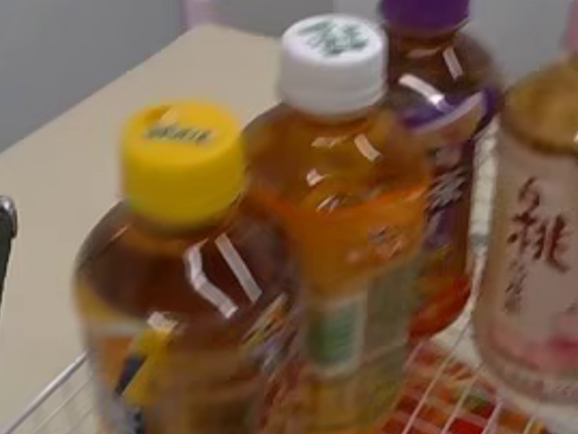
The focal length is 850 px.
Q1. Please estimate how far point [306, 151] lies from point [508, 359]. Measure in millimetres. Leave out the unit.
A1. 123

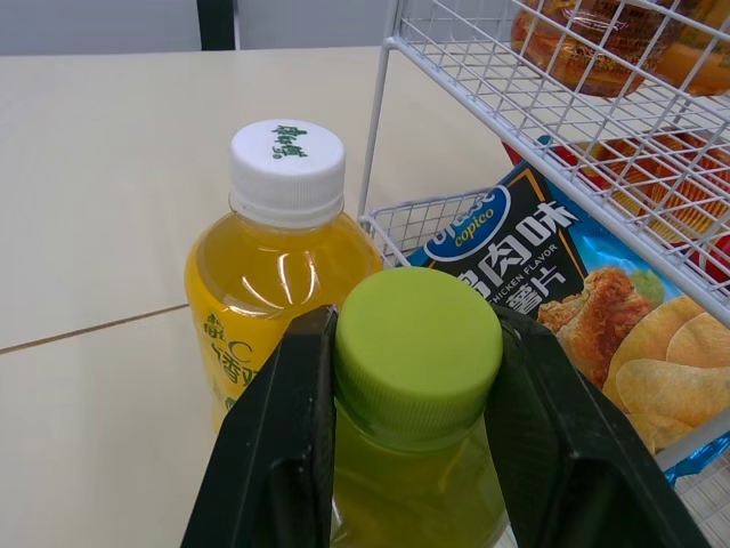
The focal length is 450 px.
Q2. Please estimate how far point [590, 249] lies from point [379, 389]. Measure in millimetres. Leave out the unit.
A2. 146

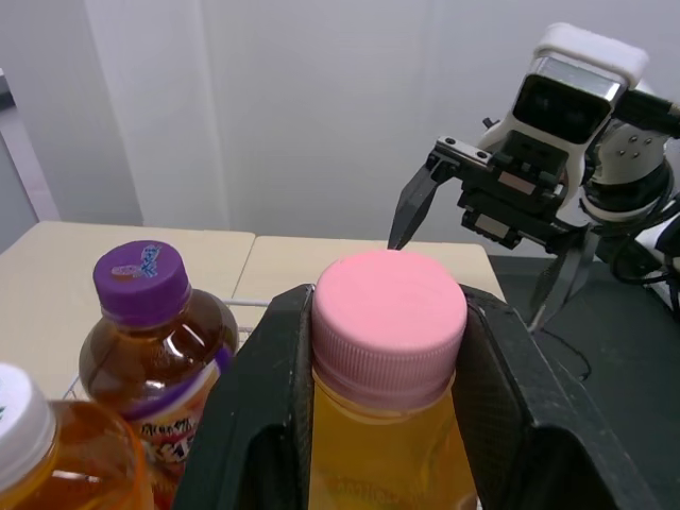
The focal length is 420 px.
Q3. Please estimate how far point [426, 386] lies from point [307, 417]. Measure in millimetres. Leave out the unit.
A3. 24

